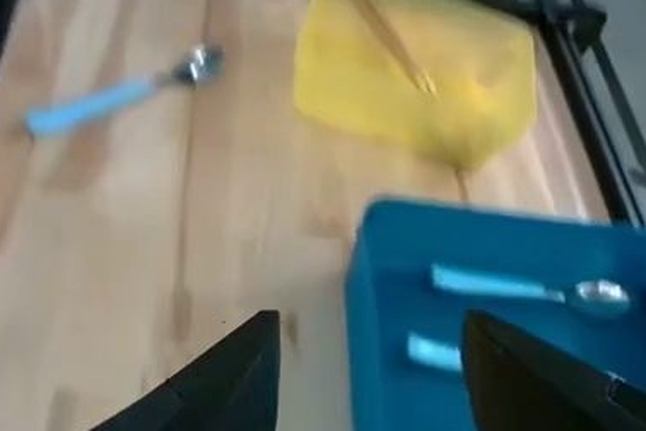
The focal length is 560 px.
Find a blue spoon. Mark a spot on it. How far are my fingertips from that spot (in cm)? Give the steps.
Where the fingertips would meet: pixel (387, 337), depth ≈ 10.9 cm
Blue spoon: pixel (117, 93), depth ≈ 40.3 cm
Ahead = object depth - fingertip depth = 40.3 - 10.9 = 29.4 cm
Right of the fingertips ≈ -16.7 cm
Down from the fingertips ≈ -12.7 cm
Total distance = √(ahead² + right² + down²) = √(29.4² + (-16.7)² + (-12.7)²) = 36.1 cm
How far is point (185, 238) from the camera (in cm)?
35.8
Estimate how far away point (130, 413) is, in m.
0.07
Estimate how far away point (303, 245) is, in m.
0.38
